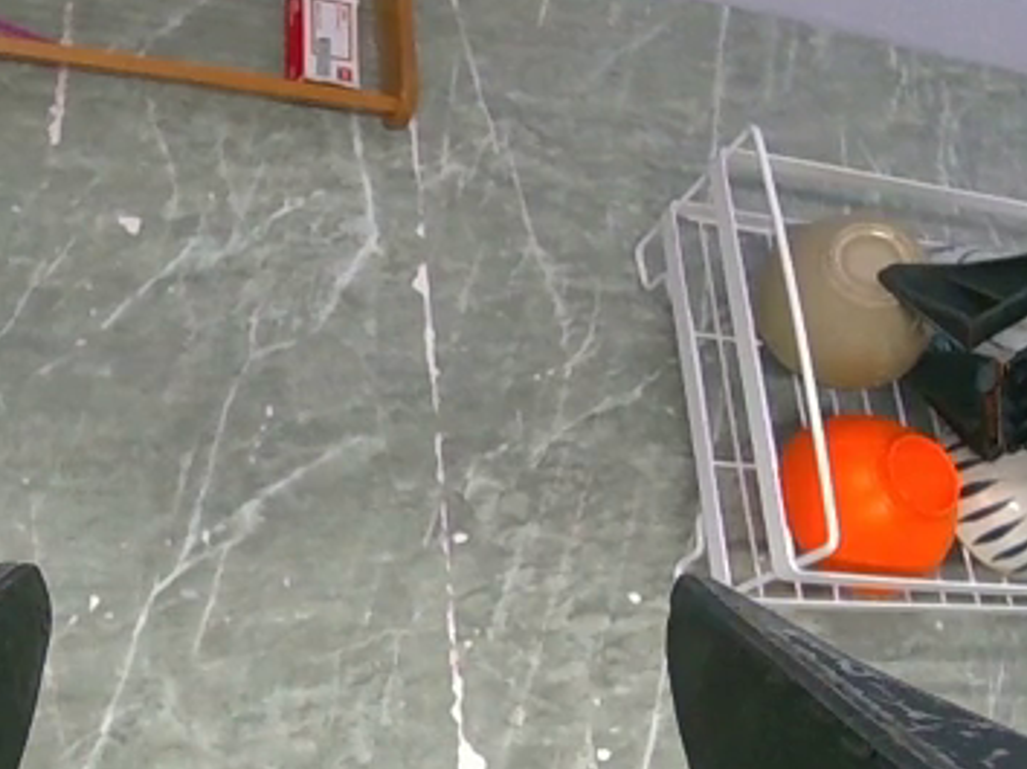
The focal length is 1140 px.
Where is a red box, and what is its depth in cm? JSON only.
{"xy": [326, 36], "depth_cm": 71.7}
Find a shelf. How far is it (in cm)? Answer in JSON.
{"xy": [163, 68], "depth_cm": 68.7}
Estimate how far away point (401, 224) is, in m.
0.712
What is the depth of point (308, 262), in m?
0.681
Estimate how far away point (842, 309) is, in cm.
66.8
